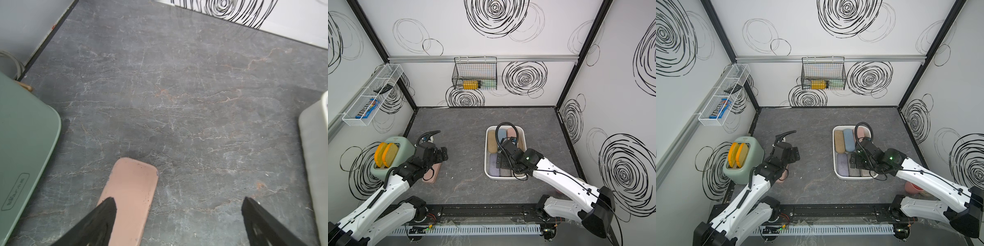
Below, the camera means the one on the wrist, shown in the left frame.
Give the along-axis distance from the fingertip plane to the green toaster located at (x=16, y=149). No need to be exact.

69 mm

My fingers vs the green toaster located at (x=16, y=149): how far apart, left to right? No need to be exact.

left by 191 mm

